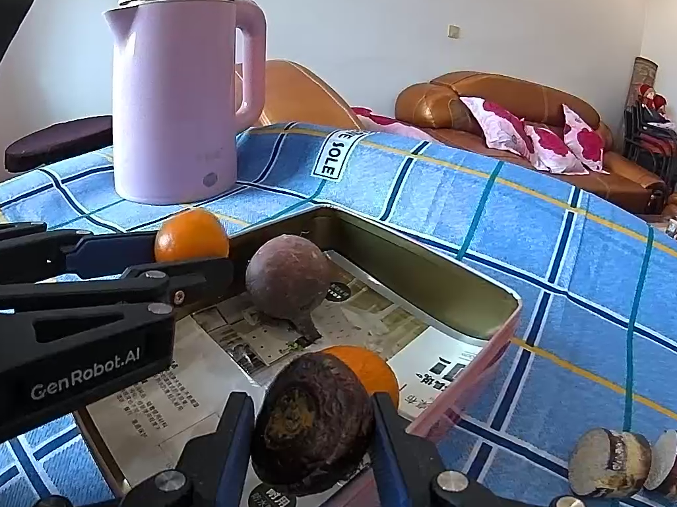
What is the distance between the camera and the rectangular tin tray? [meters] Digits only.
=> 0.231
What width must the gripper clear to close on the dark brown fruit at x=311, y=425? [meters] Digits only.
=> 0.031
Could you check which is nearer to the camera, the purple round fruit at x=288, y=277 or the pink kettle?
=> purple round fruit
Checking: how far is the dark brown fruit at x=311, y=425 from my camera right now? [meters] Digits only.
=> 0.102
